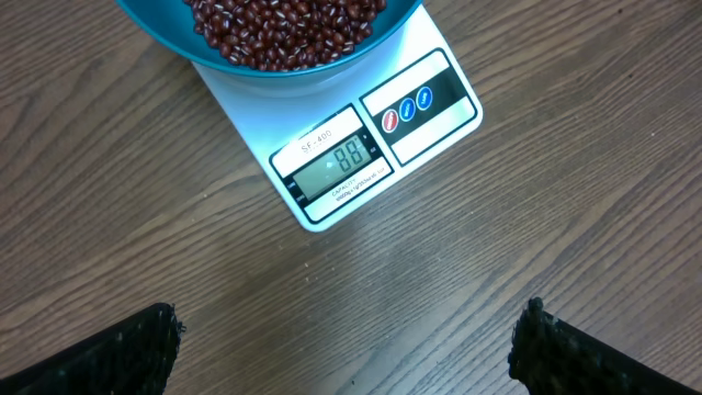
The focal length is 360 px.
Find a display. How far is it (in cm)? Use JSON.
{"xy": [342, 160], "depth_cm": 24.5}
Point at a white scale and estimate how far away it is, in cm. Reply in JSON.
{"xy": [342, 132], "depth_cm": 24.2}
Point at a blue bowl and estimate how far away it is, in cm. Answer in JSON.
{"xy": [167, 17], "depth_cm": 19.3}
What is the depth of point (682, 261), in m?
0.280
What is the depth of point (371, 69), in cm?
24.0
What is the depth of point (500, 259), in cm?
27.0
